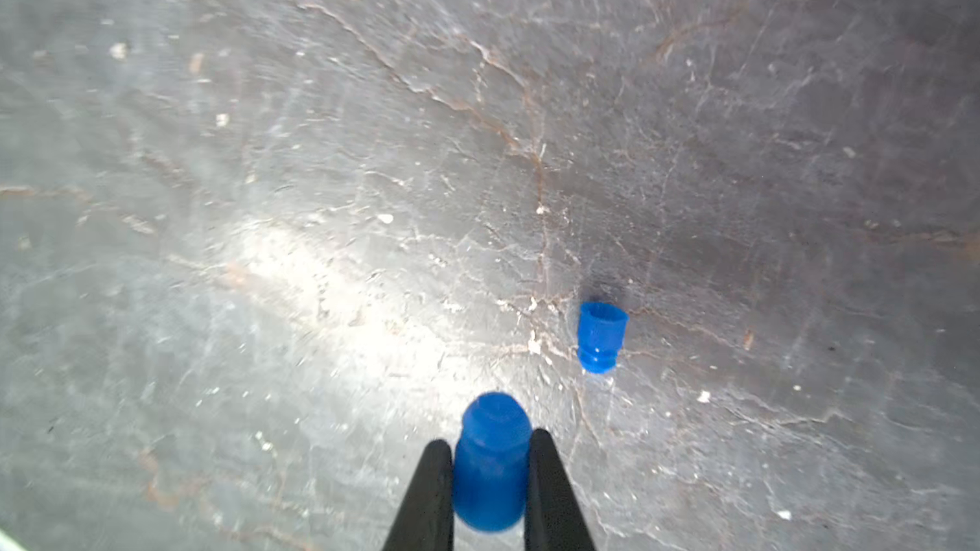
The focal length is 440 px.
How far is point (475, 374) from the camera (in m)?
0.17
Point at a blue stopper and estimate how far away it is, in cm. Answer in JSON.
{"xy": [492, 448], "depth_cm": 8.7}
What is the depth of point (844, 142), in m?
0.15
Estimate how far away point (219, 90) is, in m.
0.16
